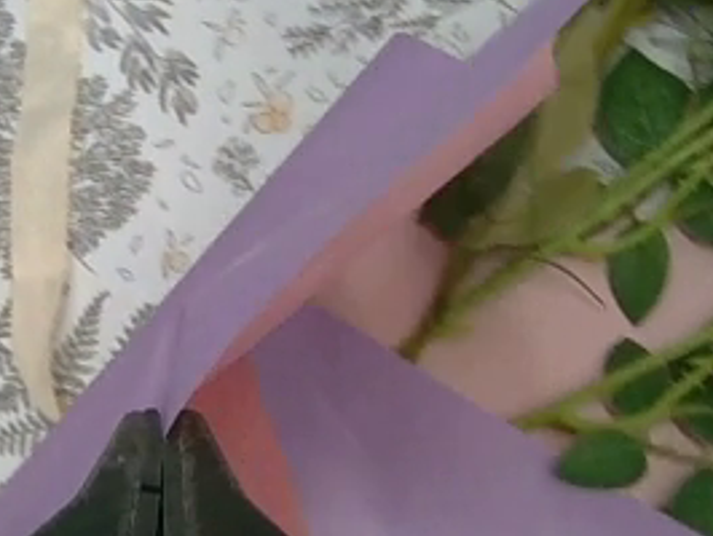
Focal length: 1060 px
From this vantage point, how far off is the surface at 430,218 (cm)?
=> Roughly 36 cm.
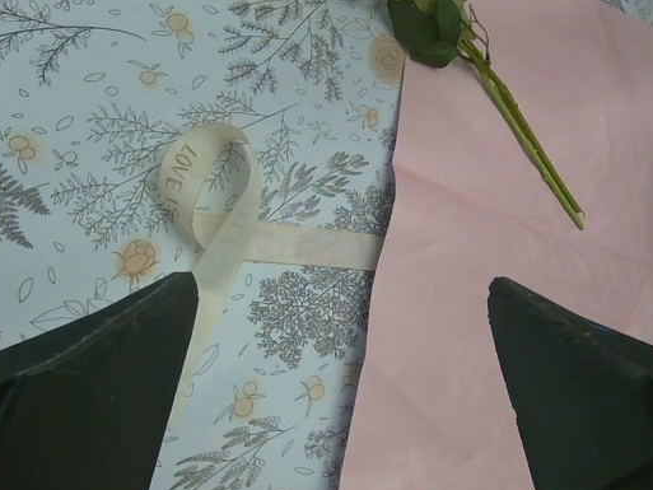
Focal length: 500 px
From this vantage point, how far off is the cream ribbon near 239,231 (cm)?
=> Roughly 30 cm.
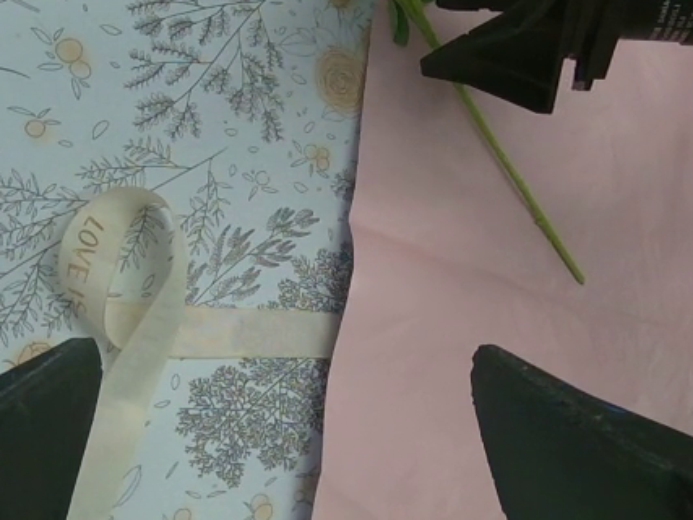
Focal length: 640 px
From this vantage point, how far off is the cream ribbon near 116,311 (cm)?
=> Roughly 29 cm.
